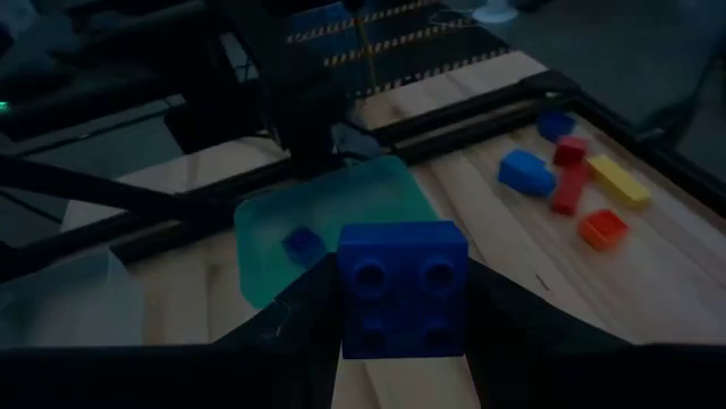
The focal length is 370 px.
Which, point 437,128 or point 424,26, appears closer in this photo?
point 437,128

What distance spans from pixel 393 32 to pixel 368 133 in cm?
250.1

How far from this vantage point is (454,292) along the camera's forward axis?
8.9 cm

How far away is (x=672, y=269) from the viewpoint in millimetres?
343

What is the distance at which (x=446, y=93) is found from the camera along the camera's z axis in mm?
583

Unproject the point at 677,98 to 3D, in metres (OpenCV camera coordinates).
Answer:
(1.512, -0.523, 1.763)

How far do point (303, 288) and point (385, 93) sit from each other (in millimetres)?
567

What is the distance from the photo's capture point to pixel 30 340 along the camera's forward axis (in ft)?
1.22

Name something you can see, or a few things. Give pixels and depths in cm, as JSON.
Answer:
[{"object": "blue square block", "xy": [403, 284], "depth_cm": 8.9}]

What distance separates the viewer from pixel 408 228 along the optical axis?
0.317ft

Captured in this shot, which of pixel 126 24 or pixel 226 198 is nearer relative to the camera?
pixel 226 198

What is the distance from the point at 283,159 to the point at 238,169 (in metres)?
0.08

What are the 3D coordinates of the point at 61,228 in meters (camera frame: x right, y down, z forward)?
(-0.393, 0.029, 0.471)

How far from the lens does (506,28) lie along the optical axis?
97.60 inches

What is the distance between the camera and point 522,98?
527 mm

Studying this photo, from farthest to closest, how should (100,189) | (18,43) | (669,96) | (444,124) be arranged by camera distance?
(669,96)
(18,43)
(444,124)
(100,189)

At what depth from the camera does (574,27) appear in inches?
92.84

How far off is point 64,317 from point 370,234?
0.45 meters
